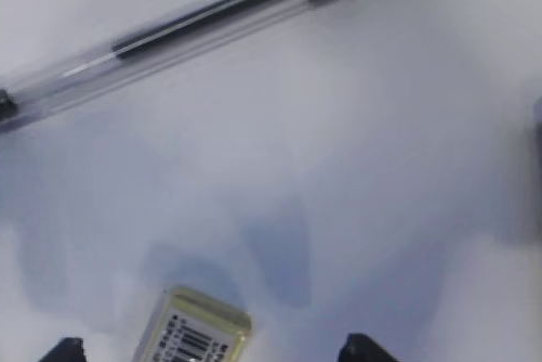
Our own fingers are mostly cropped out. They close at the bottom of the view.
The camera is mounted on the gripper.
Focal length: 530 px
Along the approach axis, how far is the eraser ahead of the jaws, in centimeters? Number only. 0.6
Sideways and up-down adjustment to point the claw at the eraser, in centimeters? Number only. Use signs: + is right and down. [-0.5, 0.7]
